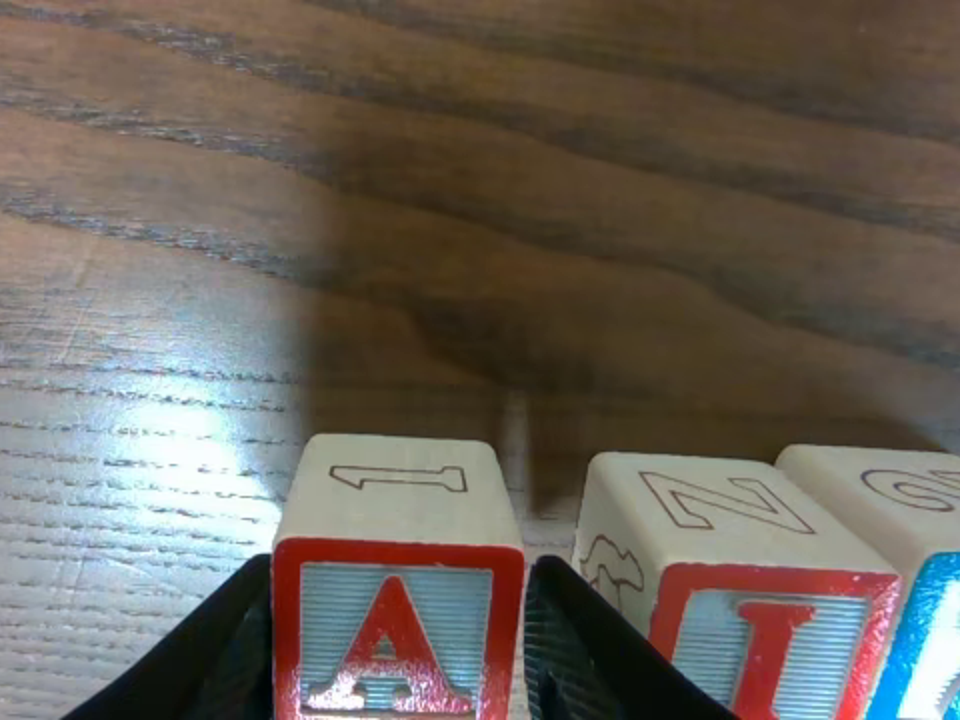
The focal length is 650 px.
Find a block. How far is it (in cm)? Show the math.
Position in the image: (399, 553)
Edges: (273, 577), (523, 577)
Size in pixels = 523 - 273 = 250 px
Real size ≈ 2.8 cm
Distance from the camera = focal length × real size / size in pixels = 650 × 2.8 / 250 = 7.3 cm
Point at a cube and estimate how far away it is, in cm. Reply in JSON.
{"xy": [727, 567], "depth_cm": 7.4}
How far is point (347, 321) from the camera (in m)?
0.097
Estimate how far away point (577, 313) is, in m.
0.097
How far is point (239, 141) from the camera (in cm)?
9.0
